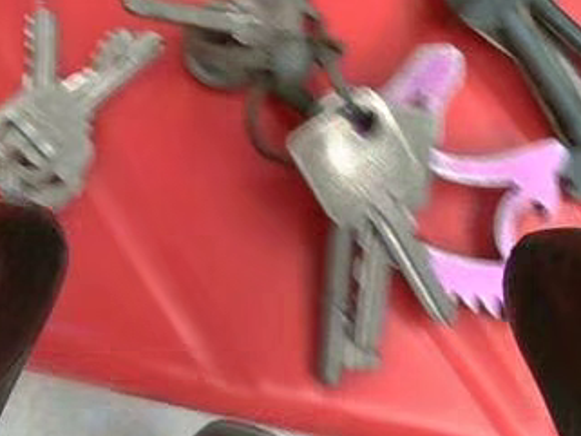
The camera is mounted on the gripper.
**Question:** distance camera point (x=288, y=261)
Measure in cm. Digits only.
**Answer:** 16

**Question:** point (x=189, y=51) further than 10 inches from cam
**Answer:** No

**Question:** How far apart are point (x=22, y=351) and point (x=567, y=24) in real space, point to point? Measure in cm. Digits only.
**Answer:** 14

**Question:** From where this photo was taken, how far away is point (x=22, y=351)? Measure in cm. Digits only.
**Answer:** 9

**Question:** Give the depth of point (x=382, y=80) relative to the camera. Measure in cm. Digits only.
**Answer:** 17

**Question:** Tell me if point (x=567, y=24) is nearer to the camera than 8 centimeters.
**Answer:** No

